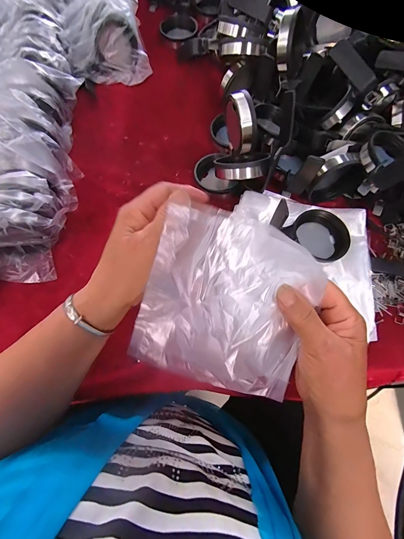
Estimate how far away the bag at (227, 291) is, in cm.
23.2
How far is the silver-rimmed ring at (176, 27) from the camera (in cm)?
50.9
